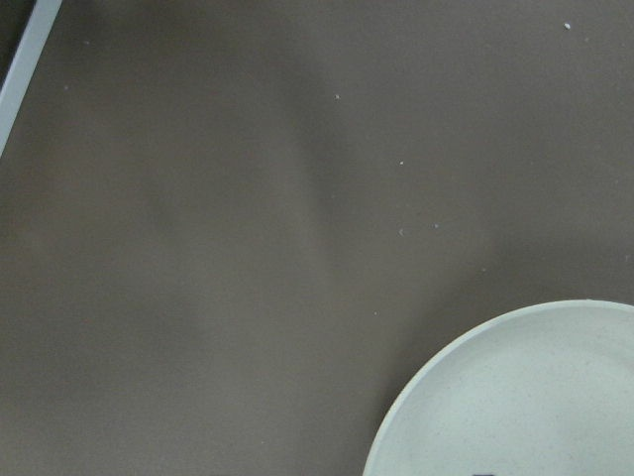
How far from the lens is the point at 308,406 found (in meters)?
0.230

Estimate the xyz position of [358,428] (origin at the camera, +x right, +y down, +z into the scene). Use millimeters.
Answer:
(20, 94, 231)

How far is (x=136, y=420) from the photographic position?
22.9 cm

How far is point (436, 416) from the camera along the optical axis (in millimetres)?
220

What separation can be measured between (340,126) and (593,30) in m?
0.135

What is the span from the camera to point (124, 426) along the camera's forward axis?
22.9 centimetres

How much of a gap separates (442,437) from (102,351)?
171mm

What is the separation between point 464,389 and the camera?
220 mm

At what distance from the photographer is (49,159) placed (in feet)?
0.738

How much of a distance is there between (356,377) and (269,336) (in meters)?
0.048

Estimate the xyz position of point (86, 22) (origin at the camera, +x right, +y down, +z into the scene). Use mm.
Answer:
(-112, -106, 224)

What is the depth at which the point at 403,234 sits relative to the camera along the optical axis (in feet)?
0.749

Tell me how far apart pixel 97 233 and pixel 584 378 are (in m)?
0.247

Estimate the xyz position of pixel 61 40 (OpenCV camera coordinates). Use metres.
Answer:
(-0.124, -0.098, 0.223)

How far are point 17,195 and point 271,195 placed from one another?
12.5 cm

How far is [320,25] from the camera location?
22.5cm

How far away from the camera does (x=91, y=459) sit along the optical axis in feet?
0.752

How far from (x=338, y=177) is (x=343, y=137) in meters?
0.020
